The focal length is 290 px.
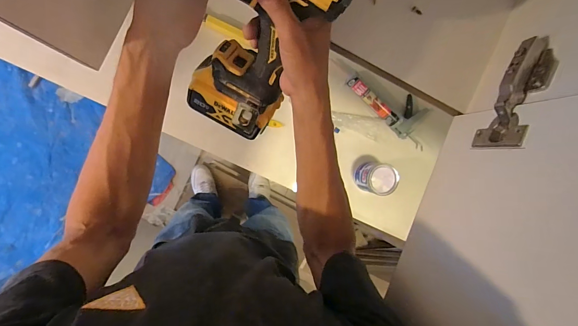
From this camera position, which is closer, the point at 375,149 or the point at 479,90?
the point at 479,90

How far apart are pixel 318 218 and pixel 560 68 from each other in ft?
0.99

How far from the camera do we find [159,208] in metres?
1.75

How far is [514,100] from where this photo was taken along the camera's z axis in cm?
30.5

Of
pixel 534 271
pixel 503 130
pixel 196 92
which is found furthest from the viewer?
pixel 196 92

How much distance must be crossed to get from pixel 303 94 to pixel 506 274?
28.5 centimetres

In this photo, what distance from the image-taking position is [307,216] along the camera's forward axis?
408 mm

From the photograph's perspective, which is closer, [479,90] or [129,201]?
[129,201]

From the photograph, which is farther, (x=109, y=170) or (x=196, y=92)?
(x=196, y=92)

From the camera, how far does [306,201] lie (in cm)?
39.7

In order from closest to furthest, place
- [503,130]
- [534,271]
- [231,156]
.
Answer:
[534,271] < [503,130] < [231,156]

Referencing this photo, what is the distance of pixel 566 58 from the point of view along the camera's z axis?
28.9 cm

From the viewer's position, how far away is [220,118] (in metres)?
0.39

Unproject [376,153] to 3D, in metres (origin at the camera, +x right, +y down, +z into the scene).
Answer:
(0.320, -0.033, 1.067)

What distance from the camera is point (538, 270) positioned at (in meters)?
0.27

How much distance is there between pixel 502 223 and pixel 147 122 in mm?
396

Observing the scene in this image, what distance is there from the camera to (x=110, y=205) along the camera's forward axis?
32.5 cm

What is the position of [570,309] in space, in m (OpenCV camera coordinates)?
(0.235, 0.122, 0.243)

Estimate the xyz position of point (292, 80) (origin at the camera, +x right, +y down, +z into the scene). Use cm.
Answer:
(0.4, -8.8, 30.9)

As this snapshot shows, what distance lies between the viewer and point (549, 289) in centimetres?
25.8

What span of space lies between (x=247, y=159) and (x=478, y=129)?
0.72m

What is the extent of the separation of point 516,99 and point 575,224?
148 mm

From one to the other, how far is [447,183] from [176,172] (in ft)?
5.54
